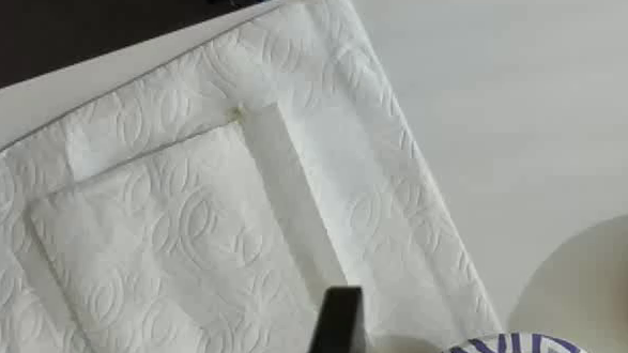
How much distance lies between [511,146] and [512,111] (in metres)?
0.020

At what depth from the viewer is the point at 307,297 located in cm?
48.1

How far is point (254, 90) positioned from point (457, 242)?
5.87 inches

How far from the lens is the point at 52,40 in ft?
4.387

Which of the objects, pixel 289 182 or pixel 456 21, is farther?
pixel 289 182

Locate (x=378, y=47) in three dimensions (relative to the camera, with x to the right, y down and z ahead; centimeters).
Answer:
(3.8, -7.4, 45.5)

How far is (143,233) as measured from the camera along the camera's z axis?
0.503 metres

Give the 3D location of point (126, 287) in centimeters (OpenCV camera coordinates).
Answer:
(-11.5, 7.0, 51.1)

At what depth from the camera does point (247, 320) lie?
19.42 inches

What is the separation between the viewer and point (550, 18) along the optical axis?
1.400 feet

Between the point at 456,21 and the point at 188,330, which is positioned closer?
the point at 456,21

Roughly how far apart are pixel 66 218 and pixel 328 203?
167 mm

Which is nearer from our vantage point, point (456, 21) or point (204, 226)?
point (456, 21)

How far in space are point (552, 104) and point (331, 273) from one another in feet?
0.541

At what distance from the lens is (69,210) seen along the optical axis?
51.4 centimetres

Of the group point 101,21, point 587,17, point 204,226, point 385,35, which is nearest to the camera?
point 587,17

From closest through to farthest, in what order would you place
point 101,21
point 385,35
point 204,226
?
point 385,35, point 204,226, point 101,21

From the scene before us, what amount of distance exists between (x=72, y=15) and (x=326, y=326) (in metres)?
1.271

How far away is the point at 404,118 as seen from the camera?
17.91 inches

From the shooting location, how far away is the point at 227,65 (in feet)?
1.561

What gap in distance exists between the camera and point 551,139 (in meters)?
0.434

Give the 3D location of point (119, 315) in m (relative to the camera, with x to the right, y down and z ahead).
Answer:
(-0.121, 0.088, 0.514)

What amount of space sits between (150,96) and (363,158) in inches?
5.24
